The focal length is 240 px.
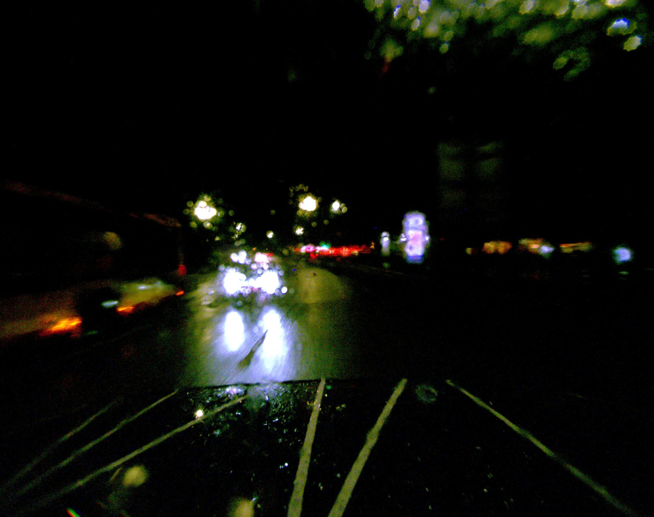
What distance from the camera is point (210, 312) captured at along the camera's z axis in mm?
8081

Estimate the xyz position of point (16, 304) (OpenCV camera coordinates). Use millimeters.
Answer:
(-4905, 728, 3744)

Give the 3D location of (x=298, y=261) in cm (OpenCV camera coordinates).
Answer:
(-611, 60, 5001)

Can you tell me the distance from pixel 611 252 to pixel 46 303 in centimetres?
3730

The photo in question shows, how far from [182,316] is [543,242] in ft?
121

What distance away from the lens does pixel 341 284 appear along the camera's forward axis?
13.5 m

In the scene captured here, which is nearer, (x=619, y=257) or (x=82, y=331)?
(x=82, y=331)

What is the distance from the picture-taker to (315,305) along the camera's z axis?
848 cm

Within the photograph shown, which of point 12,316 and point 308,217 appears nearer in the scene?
point 12,316

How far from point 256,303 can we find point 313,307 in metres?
2.26

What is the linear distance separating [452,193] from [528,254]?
87.2 feet

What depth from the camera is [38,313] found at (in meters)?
4.01

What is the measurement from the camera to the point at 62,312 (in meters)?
4.41

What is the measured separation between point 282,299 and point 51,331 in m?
6.46

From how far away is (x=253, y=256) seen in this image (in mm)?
9093

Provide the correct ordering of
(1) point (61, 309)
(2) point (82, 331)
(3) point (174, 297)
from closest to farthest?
(1) point (61, 309), (2) point (82, 331), (3) point (174, 297)

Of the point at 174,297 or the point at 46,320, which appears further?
the point at 174,297

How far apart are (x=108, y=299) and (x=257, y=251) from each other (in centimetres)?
450

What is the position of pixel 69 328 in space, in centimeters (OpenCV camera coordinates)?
(-487, 132, 450)

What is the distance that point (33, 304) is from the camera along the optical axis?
13.0 feet

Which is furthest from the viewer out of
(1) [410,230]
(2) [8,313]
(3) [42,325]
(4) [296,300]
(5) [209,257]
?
(5) [209,257]

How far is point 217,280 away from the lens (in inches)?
773

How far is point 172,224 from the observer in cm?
798
